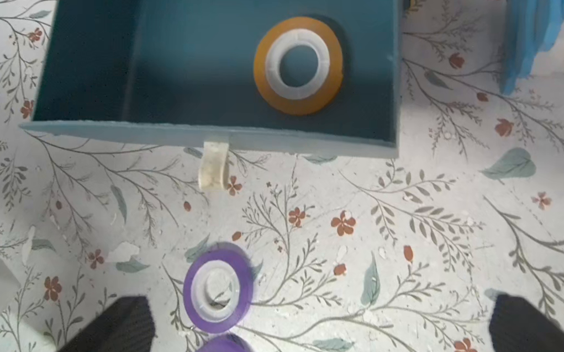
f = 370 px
Operator: If you stretched a string from the spot at pixel (325, 82) straight to the spot at pixel (80, 111), how long would it be?
Robot: 14.5 cm
Operator: Work out how far the spot at pixel (325, 82) is from the camera's viewpoint.
Robot: 22.2 cm
Operator: distance from camera to the spot at pixel (22, 329)?
Robot: 36.6 cm
Operator: So how far is the spot at pixel (148, 222) from the spot at pixel (22, 329)?
Robot: 14.0 cm
Operator: What distance separates the spot at pixel (28, 76) from the camera?
Robot: 40.1 cm
Operator: For the spot at pixel (148, 222) and the spot at pixel (312, 332), whose distance to the camera is larger?
Robot: the spot at pixel (148, 222)
Operator: I'm trying to tell which is farther from the camera, the spot at pixel (265, 201) or the spot at pixel (80, 111).
Robot: the spot at pixel (265, 201)
